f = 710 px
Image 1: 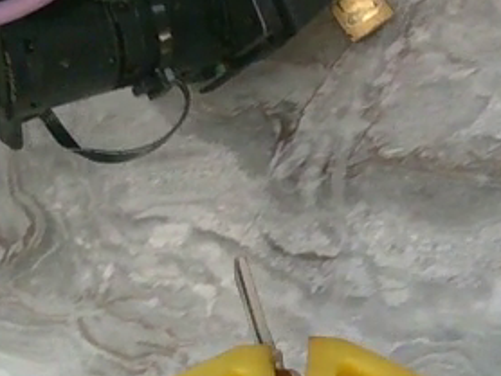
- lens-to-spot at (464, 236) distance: 315 millimeters
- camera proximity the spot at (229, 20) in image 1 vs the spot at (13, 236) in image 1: The spot at (229, 20) in image 1
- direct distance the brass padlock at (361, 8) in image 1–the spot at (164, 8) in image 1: 126 millimeters
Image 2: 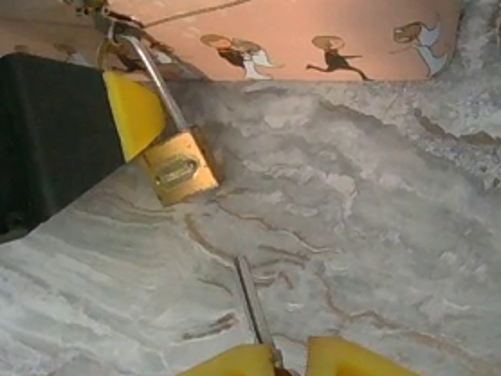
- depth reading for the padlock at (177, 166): 287 millimeters
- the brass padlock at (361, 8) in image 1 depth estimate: 385 millimeters
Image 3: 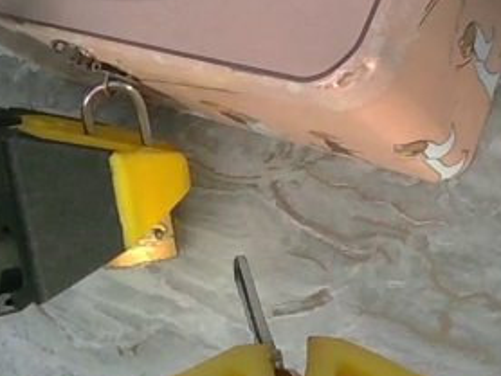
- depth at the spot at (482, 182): 231 millimeters
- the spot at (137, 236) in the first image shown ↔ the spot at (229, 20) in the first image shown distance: 129 millimeters
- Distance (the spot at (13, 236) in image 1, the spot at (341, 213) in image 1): 197 millimeters
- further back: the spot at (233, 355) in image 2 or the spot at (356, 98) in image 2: The spot at (356, 98) in image 2
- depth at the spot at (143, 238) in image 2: 307 millimeters
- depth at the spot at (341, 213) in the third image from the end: 346 millimeters
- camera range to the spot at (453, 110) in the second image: 257 millimeters
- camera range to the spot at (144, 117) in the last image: 277 millimeters
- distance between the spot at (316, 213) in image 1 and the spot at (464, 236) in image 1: 73 millimeters
